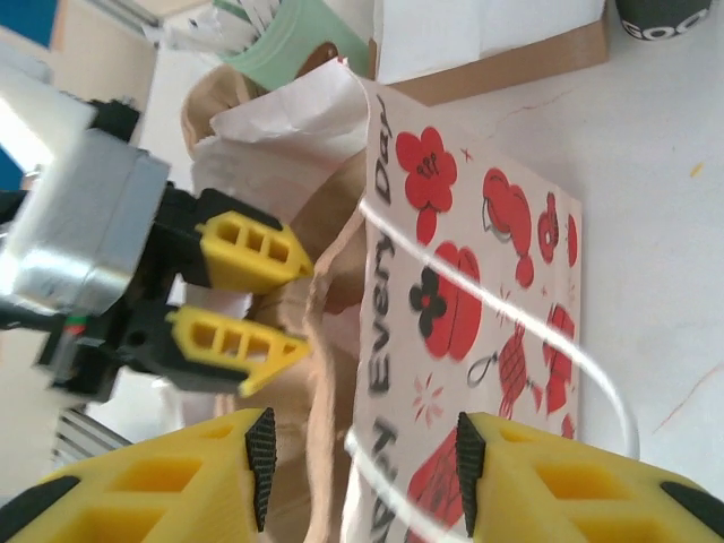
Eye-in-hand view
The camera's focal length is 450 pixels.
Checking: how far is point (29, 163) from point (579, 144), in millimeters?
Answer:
around 388 millimeters
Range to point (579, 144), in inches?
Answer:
around 14.9 inches
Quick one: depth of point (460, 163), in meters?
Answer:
around 0.211 meters
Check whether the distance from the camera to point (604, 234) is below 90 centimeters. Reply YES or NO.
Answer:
YES
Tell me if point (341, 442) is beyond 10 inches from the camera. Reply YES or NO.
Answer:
NO
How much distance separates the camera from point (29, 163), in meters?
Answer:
around 0.115 meters
